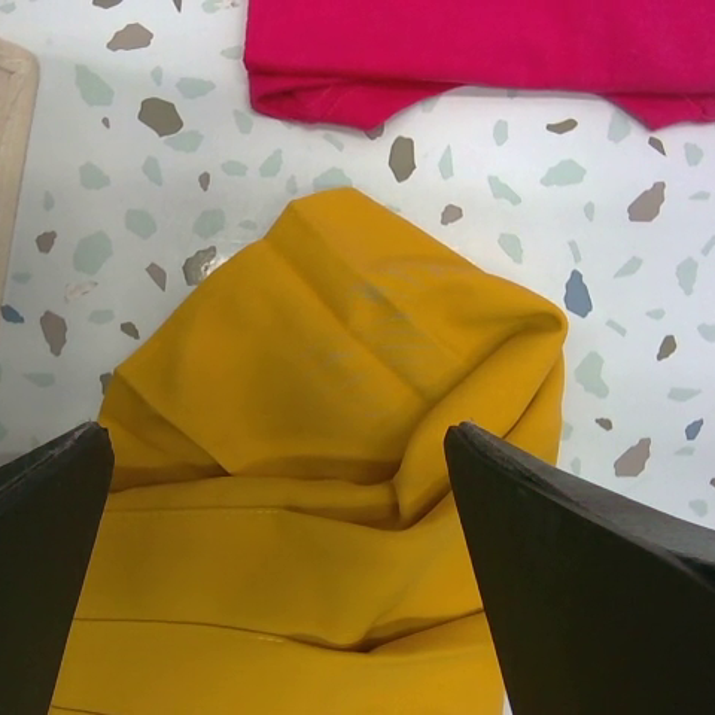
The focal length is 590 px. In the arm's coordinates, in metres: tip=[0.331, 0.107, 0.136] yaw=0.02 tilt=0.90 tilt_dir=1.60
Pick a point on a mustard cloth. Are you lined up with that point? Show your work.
Mustard cloth: at (280, 569)
Where the gripper would land if it went straight down: (282, 414)
Gap right in the image ≈ 0.000 m
Gap up in the image ≈ -0.058 m
Image right, in the arm's axes = (cos(yaw), sin(yaw)) = (cos(0.02), sin(0.02)) = (1.000, 0.020)
Image up, in the arm's axes = (-sin(yaw), cos(yaw)) = (-0.020, 1.000)
Move = gap right × image right + gap up × image up = 0.000 × (1.000, 0.020) + (-0.058) × (-0.020, 1.000) = (0.001, -0.058) m
Target = tip + move = (0.331, 0.107) + (0.001, -0.058) = (0.332, 0.049) m
Distance to move = √(0.001² + (-0.058)²) = 0.058 m
Lined up (within 0.02 m)? 0.058 ≥ 0.02, so no
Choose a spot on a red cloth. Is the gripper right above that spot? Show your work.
Red cloth: at (350, 63)
Where the gripper would land if it went straight down: (282, 414)
Gap right in the image ≈ 0.030 m
Gap up in the image ≈ 0.151 m
Image right, in the arm's axes = (cos(yaw), sin(yaw)) = (cos(0.02), sin(0.02)) = (1.000, 0.020)
Image up, in the arm's axes = (-sin(yaw), cos(yaw)) = (-0.020, 1.000)
Move = gap right × image right + gap up × image up = 0.030 × (1.000, 0.020) + 0.151 × (-0.020, 1.000) = (0.027, 0.152) m
Target = tip + move = (0.331, 0.107) + (0.027, 0.152) = (0.358, 0.259) m
Distance to move = √(0.027² + 0.152²) = 0.154 m
Lined up (within 0.02 m)? 0.154 ≥ 0.02, so no
